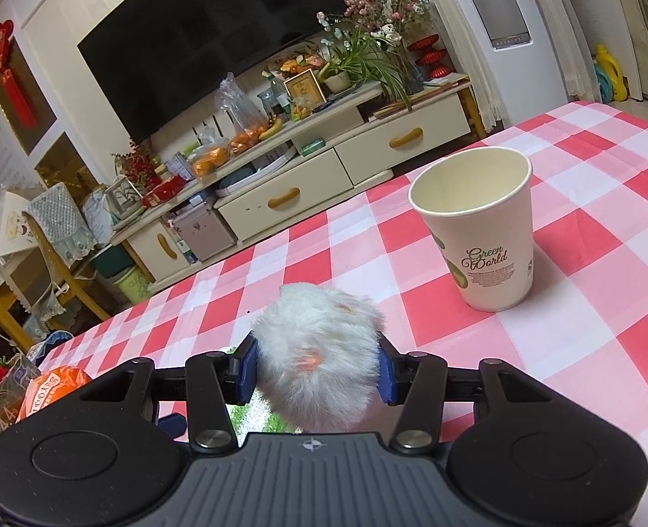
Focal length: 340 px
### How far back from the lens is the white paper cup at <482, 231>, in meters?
about 0.155 m

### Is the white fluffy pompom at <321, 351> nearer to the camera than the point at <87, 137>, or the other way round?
the white fluffy pompom at <321, 351>

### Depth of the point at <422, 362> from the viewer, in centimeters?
about 9.0 cm

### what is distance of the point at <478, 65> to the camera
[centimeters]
about 101.0 cm

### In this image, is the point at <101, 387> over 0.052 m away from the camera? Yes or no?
yes

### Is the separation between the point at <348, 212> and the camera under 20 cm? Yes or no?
no

